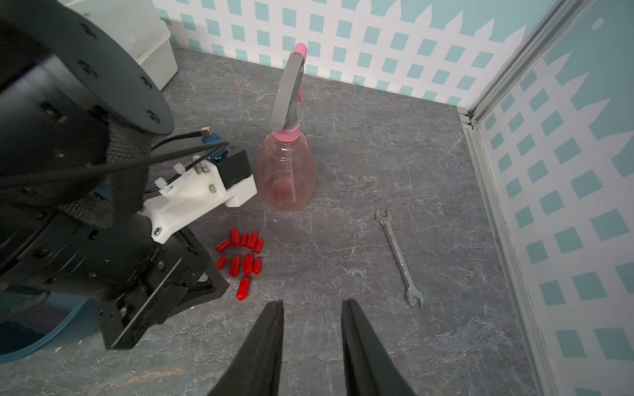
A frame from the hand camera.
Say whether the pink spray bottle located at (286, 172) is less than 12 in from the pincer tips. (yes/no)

yes

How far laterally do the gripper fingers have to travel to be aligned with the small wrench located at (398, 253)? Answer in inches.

Lining my fingers up with the small wrench located at (398, 253) takes a sideways move of 4.9 in right.

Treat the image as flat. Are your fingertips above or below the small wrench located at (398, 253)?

The fingertips appear below the small wrench located at (398, 253) in the image.

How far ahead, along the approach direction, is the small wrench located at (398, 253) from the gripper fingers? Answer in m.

The approach-axis offset between the TCP and the small wrench located at (398, 253) is 0.191 m.

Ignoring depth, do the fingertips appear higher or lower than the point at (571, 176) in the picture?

The fingertips are lower in the picture.

